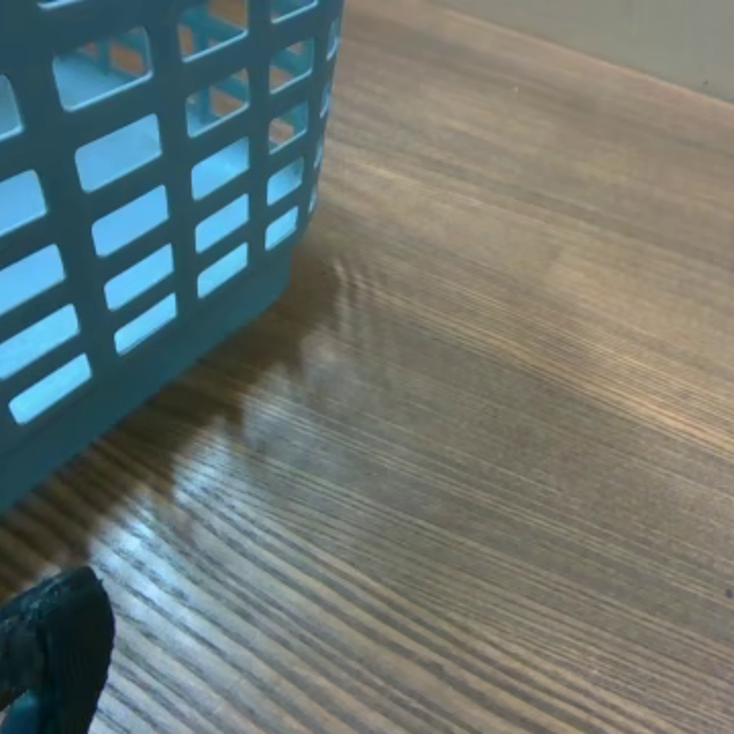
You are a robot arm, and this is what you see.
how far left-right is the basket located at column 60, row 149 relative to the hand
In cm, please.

left by 9.1

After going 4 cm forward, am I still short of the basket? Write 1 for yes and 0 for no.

1

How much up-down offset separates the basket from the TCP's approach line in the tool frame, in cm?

up by 5.1

